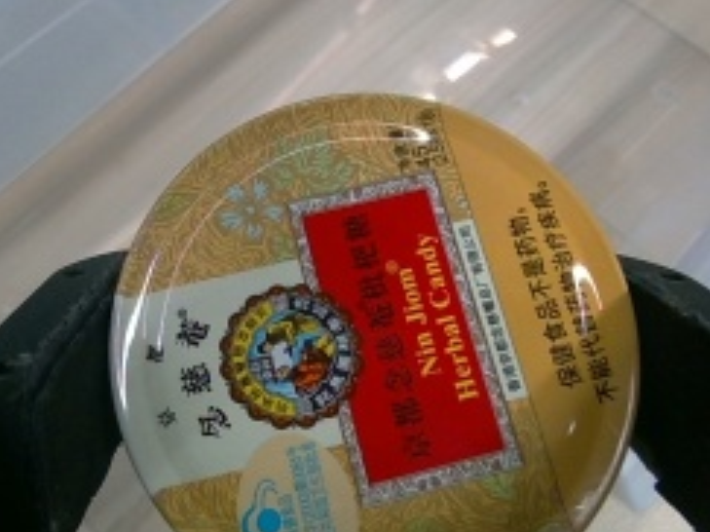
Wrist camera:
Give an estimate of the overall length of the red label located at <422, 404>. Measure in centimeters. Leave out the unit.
3.4
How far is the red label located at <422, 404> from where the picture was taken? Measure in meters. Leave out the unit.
0.078
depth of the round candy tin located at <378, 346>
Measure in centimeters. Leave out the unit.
8.0
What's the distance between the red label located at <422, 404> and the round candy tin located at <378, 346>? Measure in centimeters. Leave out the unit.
0.9
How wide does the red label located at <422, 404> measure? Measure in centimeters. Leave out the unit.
1.4
